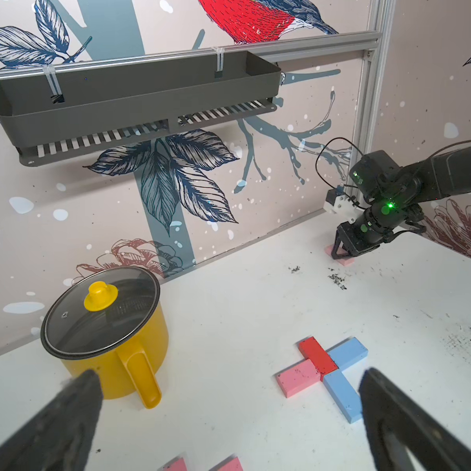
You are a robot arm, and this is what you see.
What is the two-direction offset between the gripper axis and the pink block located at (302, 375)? right by 4.4 inches and down by 10.9 inches
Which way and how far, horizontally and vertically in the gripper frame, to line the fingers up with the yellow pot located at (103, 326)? left by 6.9 inches and down by 7.5 inches
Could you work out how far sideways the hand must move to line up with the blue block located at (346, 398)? right by 6.5 inches
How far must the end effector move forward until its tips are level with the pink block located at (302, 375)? 8.0 inches
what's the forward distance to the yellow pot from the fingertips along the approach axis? 8.3 inches
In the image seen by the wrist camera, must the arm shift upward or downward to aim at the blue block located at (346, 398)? down
